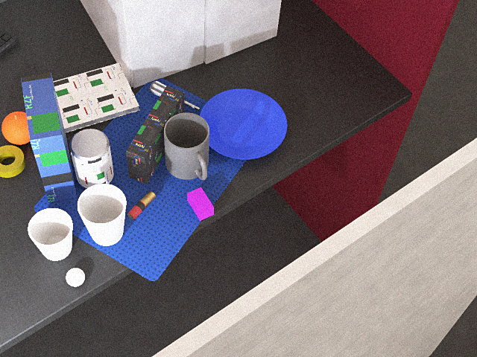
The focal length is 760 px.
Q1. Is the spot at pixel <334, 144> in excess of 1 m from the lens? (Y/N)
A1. Y

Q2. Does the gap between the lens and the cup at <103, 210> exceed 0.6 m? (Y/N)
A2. Y

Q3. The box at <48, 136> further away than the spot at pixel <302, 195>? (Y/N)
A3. N

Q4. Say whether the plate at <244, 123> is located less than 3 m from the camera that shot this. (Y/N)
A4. Y

